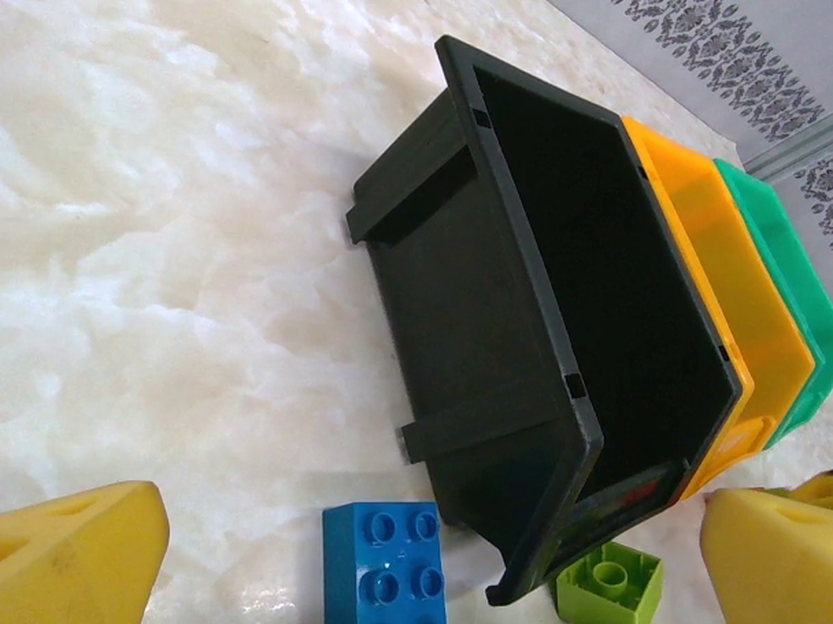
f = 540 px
### To stop the blue brick at (381, 552) from being pushed sideways into the lime green single-stud brick at (610, 589), which side of the blue brick at (381, 552) should a stopper go on, right or left, as the camera sees it?
right

### To carry something from the lime green single-stud brick at (610, 589) over to the blue brick at (381, 552), which direction in the camera image does the arm travel, right or left?
left

